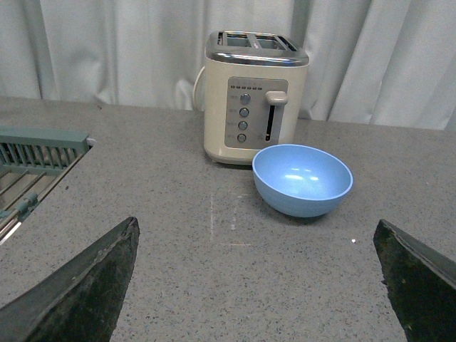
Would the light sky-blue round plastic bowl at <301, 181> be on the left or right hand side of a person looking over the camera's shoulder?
Right
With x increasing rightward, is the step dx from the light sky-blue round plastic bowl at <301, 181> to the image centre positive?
No
